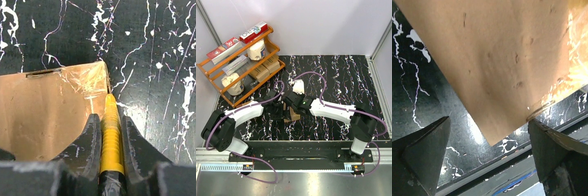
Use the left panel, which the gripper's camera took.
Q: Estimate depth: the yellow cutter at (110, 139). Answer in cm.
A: Roughly 11.5 cm from the viewpoint.
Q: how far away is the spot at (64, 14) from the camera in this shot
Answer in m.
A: 0.266 m or so.
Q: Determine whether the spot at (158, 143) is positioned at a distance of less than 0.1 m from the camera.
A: No.
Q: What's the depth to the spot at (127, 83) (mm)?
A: I'd say 262 mm.
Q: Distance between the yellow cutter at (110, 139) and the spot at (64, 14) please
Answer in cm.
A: Just about 19.2 cm.
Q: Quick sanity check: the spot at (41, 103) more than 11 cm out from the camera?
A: Yes.
